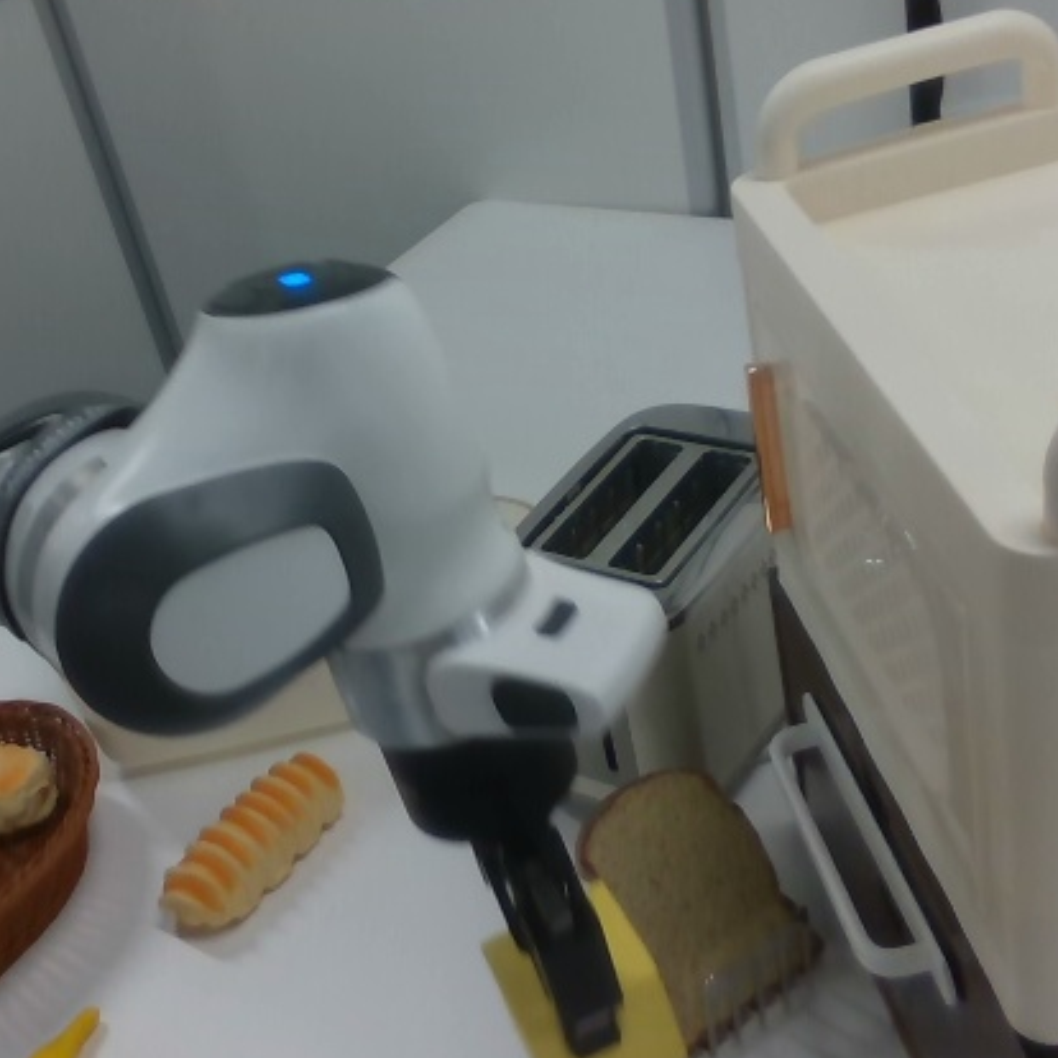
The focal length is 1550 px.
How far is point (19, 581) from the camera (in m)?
0.533
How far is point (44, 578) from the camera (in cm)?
51.0
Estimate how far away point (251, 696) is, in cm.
52.1
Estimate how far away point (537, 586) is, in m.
0.587
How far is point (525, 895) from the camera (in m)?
0.616
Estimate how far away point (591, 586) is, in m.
0.587
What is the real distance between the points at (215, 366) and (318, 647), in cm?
10.1
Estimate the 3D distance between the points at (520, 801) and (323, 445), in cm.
17.4
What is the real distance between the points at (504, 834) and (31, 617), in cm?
20.6
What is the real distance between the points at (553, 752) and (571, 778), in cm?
1.7
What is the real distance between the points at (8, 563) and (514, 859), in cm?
22.8
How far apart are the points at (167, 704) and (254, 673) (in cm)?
3.0
